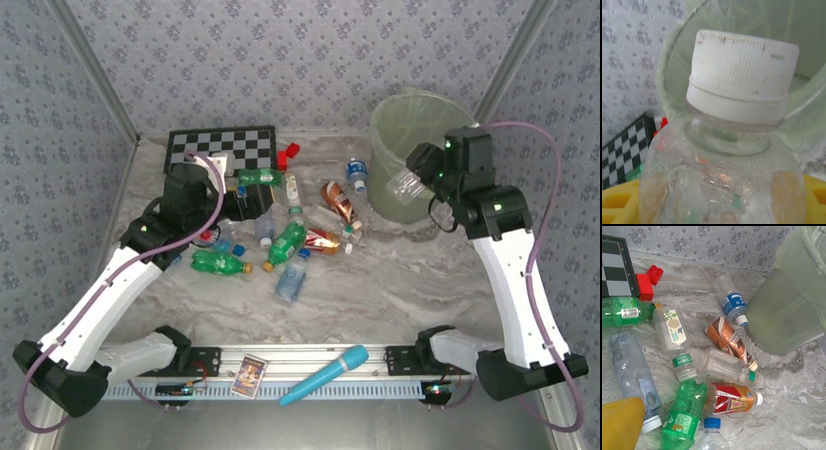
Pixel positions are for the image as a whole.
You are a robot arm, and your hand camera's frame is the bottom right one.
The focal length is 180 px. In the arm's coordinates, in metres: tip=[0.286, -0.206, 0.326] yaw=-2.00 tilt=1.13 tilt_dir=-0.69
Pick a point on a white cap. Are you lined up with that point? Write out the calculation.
White cap: pixel (759, 398)
Where the gripper would land, going straight down: (649, 447)
Error right in the image ≈ 0.209 m
Error up in the image ≈ 0.104 m
Image right, in the arm's axes = (cos(yaw), sin(yaw)) = (cos(-2.00), sin(-2.00)) = (-0.416, -0.909)
Image up, in the arm's axes = (-sin(yaw), cos(yaw)) = (0.909, -0.416)
Move = error right × image right + error up × image up = 0.209 × (-0.416, -0.909) + 0.104 × (0.909, -0.416) = (0.008, -0.233) m
New position = tip + move = (0.286, -0.206) + (0.008, -0.233) = (0.294, -0.439) m
Length of the move = √(0.008² + (-0.233)²) = 0.233 m
Lined up (within 0.02 m)? 0.233 ≥ 0.02, so no
